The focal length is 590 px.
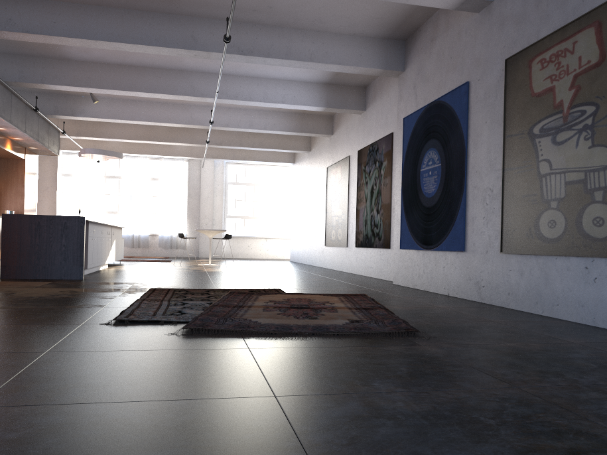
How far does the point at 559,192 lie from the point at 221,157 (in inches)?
635

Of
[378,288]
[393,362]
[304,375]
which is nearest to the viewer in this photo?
[304,375]

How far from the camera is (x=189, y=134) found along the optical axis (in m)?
17.4

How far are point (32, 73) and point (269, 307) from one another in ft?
27.1

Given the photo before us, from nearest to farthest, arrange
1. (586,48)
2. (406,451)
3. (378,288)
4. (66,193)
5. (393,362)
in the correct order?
(406,451)
(393,362)
(586,48)
(378,288)
(66,193)

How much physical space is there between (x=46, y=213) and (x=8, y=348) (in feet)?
56.5

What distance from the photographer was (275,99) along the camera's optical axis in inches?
475

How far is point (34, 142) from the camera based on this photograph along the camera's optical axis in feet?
44.0

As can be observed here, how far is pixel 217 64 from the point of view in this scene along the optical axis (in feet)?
36.8

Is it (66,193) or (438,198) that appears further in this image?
(66,193)

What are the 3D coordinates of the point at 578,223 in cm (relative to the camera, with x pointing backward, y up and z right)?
(-502, 3, 240)

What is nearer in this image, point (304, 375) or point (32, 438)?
point (32, 438)

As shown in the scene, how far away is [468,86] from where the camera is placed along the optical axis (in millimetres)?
7225

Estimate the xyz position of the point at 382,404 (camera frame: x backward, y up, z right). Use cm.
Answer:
(-229, -70, 31)

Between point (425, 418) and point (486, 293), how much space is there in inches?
188

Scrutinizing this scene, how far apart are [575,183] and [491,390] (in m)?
3.19

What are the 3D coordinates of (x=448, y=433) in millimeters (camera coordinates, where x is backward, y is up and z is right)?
(-1939, -694, 490)

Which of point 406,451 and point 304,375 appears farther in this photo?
point 304,375

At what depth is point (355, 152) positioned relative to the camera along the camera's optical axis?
42.8 ft

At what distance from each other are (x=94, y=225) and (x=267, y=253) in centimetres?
1305

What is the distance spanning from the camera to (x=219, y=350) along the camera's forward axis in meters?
3.40

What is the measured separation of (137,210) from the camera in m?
22.4

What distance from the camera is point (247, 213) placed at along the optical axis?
23591 millimetres
